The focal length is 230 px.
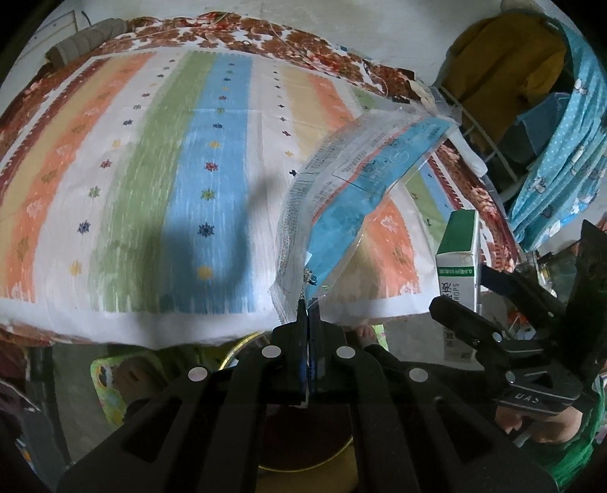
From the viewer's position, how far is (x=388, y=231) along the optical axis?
1.419 ft

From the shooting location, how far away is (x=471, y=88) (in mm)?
808

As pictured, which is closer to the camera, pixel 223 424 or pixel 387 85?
pixel 223 424

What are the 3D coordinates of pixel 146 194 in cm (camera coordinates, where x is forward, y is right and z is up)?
(26.8, -22.8, 8.0)

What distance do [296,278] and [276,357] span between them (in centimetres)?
4.8

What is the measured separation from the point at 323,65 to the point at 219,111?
666 mm

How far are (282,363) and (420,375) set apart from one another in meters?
0.05

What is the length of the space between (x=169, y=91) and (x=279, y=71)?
38.5 centimetres

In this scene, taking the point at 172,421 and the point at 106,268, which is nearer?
the point at 172,421

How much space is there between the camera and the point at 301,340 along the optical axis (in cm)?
8.6

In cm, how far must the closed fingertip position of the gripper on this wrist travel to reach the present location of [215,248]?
19.3

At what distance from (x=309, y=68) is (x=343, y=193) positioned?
0.90m

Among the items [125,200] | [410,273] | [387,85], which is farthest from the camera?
[387,85]

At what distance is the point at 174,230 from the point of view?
0.876 ft

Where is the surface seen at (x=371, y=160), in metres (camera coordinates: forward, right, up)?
(0.120, 0.036, 0.050)

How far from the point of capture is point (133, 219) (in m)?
0.25

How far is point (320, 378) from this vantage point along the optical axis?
0.07 meters

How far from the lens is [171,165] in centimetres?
30.4

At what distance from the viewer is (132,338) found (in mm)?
215

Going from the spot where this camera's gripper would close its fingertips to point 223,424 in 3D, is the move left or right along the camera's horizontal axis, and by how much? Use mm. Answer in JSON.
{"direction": "left", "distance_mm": 21}

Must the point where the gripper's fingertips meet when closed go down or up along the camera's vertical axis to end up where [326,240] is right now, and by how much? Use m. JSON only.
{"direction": "up", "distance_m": 0.040}

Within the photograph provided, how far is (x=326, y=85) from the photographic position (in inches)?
26.25

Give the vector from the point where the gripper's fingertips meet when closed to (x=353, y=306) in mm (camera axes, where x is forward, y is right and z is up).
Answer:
(216, 71, -52)

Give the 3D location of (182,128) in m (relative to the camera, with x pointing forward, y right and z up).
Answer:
(0.343, -0.231, 0.226)

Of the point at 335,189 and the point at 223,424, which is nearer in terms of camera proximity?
the point at 223,424

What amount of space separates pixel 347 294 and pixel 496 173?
1089 mm

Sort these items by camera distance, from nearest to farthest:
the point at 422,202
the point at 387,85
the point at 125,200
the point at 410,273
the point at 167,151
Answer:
the point at 125,200 < the point at 167,151 < the point at 410,273 < the point at 422,202 < the point at 387,85
